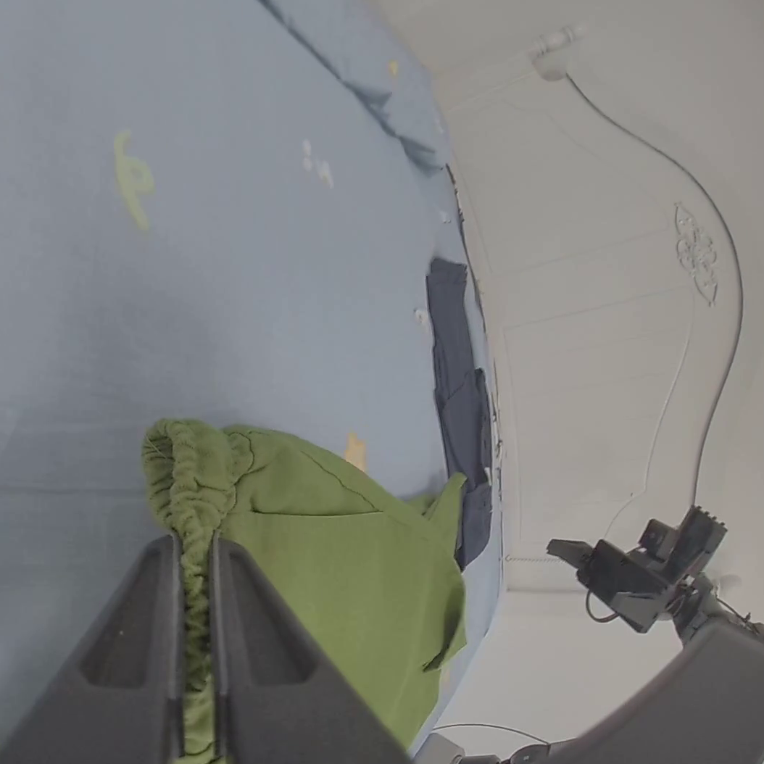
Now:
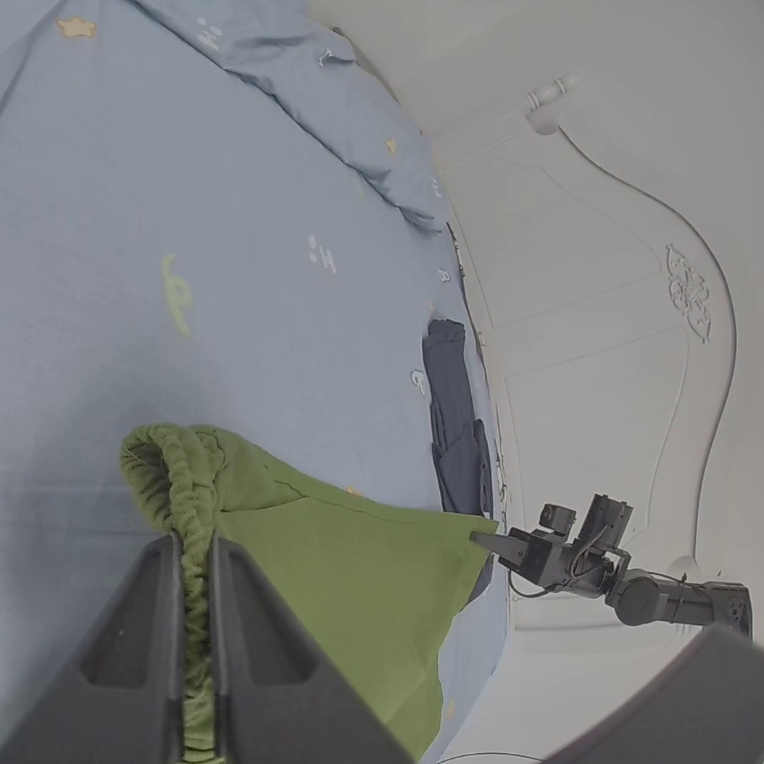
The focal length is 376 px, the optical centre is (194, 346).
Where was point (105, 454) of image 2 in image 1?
[22, 380]
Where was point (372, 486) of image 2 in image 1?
[375, 432]
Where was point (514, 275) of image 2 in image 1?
[515, 223]
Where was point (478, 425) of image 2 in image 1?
[479, 374]
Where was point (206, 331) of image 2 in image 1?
[171, 226]
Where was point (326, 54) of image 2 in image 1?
out of view
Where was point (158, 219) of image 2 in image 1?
[112, 91]
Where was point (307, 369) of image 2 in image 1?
[301, 288]
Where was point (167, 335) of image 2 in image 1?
[116, 225]
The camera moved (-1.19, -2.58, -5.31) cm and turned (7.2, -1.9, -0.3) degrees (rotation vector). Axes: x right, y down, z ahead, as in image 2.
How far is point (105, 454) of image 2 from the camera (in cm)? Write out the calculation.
Same point in image 1: (22, 380)
Lens distortion: too large to triangulate
Depth by eye ≈ 17.1 cm
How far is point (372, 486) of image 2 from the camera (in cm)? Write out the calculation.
Same point in image 1: (375, 432)
Lens distortion: too large to triangulate
Depth by eye ≈ 31.3 cm
